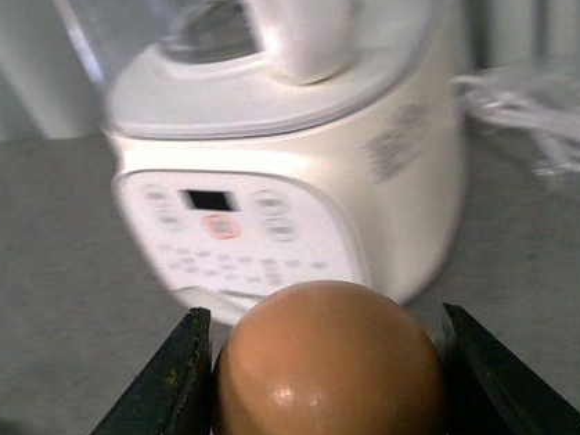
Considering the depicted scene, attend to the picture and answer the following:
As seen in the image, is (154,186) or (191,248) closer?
(154,186)

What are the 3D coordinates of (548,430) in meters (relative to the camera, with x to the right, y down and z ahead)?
(0.032, 0.027, 0.071)

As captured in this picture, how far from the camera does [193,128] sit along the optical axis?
0.27m

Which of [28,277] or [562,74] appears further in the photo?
[28,277]

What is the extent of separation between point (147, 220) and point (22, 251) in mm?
296

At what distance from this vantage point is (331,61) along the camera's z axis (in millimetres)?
259

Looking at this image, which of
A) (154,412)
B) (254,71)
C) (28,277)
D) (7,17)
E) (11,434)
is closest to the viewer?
(154,412)

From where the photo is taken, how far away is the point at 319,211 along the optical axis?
0.872ft

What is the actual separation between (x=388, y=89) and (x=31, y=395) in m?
0.34

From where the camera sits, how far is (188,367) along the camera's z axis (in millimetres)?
81

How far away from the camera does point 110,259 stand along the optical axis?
0.50 m

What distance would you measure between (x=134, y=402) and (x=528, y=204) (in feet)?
1.27

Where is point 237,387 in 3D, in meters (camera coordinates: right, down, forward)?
(-0.008, 0.026, 0.085)

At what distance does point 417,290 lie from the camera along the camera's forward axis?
342mm

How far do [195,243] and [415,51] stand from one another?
0.16 m

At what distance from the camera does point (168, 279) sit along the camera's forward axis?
361mm

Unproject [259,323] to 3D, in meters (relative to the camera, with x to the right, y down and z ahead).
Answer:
(-0.005, 0.017, 0.089)

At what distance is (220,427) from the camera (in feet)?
0.29

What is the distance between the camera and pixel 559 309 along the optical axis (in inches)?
13.29

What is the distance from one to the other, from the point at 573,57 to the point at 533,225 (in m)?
0.14

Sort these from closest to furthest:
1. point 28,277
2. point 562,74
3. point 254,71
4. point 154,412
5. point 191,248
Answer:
point 154,412 → point 254,71 → point 191,248 → point 562,74 → point 28,277

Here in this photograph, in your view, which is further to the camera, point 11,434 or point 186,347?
point 11,434

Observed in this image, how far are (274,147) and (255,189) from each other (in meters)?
0.02
